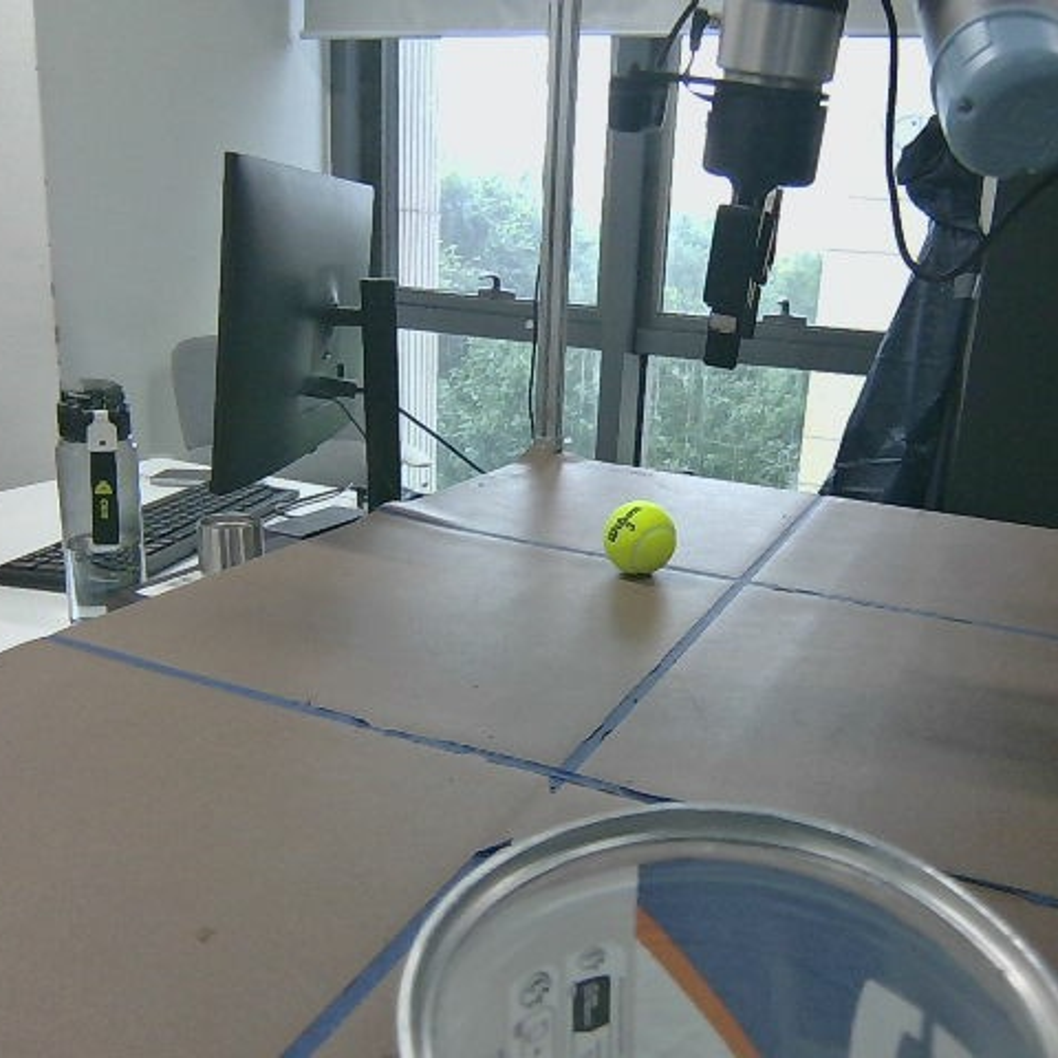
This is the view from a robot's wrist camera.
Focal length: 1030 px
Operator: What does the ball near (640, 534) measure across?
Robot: Roughly 6.4 cm.
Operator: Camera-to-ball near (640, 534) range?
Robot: Approximately 91.9 cm.
